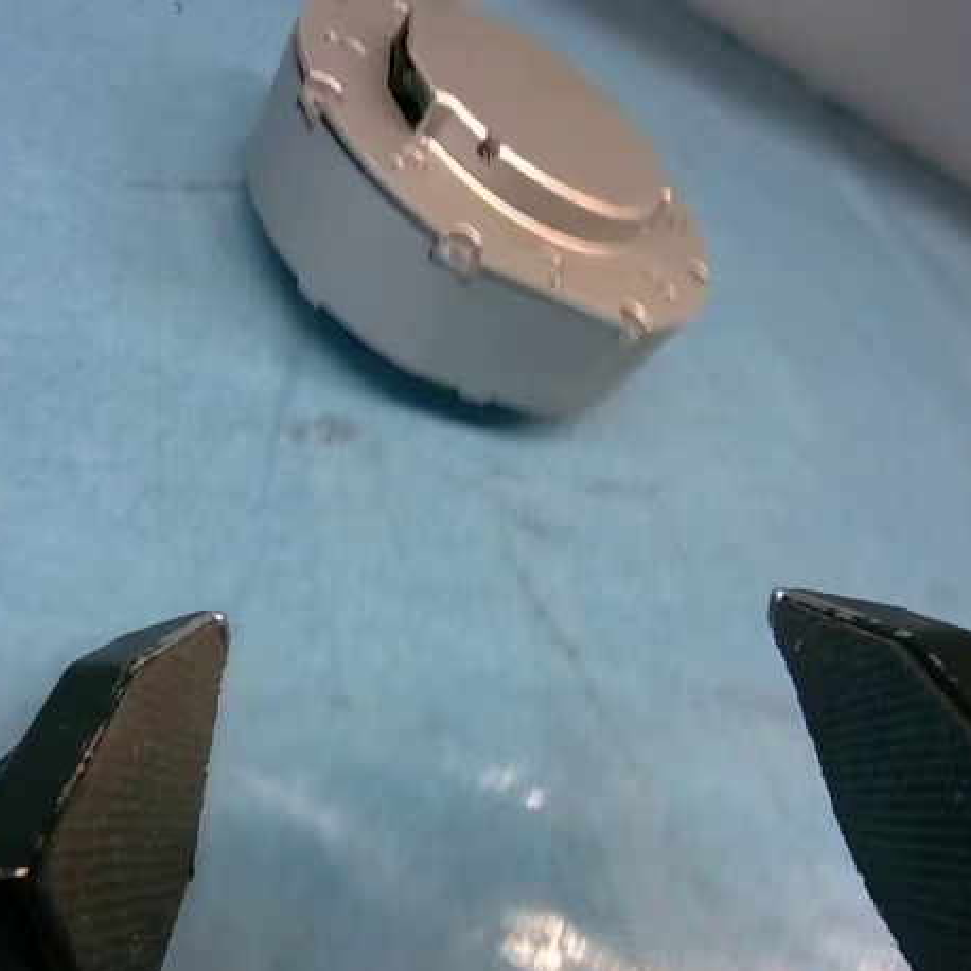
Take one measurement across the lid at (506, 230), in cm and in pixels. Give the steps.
Physical size ≈ 9.1 cm
Opposite edges: (277, 70), (663, 340)
Apparent size = √((663 − 277)² + (340 − 70)²) = 471 px
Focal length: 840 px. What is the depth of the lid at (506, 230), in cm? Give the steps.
Depth = focal length × physical size ÷ apparent size = 840 × 9.1 ÷ 471 = 16.2 cm
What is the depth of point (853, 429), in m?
0.284
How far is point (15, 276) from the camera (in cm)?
14.2
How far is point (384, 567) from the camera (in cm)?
14.4
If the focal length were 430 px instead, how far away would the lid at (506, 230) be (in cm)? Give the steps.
Depth = focal length × physical size ÷ apparent size = 430 × 9.1 ÷ 471 = 8.3 cm
